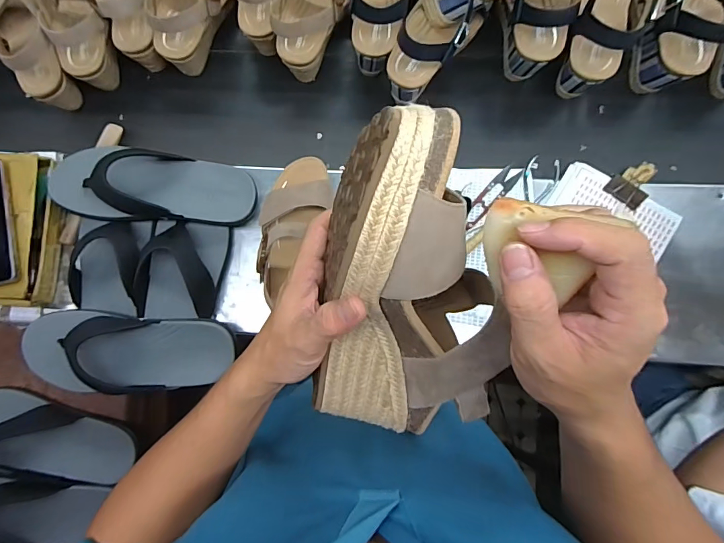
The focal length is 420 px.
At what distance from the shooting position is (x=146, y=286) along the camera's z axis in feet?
1.757

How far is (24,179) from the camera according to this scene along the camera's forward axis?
20.43 inches

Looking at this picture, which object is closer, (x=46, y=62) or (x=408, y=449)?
(x=408, y=449)

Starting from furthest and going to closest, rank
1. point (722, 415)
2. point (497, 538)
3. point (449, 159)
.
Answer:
point (722, 415) → point (497, 538) → point (449, 159)

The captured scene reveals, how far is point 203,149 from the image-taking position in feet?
2.220

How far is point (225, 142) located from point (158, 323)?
34.0 cm

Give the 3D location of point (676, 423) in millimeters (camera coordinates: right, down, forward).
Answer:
(450, 219, 665)

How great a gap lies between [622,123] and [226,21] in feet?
2.003

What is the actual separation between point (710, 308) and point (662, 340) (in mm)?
85

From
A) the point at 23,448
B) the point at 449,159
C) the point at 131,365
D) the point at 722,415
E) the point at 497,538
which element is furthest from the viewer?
the point at 722,415

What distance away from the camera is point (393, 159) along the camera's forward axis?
191mm

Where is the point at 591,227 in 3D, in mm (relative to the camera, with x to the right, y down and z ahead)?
(94, -19, 185)

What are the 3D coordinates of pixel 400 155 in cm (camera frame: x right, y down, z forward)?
(1.6, -5.3, 19.0)

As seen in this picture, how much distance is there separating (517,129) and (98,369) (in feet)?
2.168

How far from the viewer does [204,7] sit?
527 millimetres

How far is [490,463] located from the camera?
32.6 cm

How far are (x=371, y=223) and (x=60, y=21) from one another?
0.627 meters

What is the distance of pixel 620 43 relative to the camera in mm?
542

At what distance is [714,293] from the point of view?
0.616m

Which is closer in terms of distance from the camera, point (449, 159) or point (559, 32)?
point (449, 159)

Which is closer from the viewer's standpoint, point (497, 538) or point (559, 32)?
point (497, 538)

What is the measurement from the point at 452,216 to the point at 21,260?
0.581 meters

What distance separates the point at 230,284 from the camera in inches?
23.00
